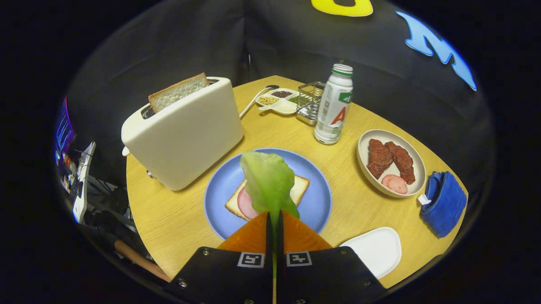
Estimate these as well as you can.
1. Who's farther from the camera here, the blue plate at pixel [317, 204] or the spot at pixel [158, 146]?
the blue plate at pixel [317, 204]
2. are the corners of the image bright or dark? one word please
dark
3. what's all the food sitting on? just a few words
a light wooden table
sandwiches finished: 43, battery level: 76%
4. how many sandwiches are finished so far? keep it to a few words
43 sandwiches
5. Estimate how far from the lens the ham-topped bread slice at pixel [299, 188] is.
around 22.6 centimetres
6. Estimate the camera's range to the toaster at pixel [184, 133].
around 20.5 centimetres
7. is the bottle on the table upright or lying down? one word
upright
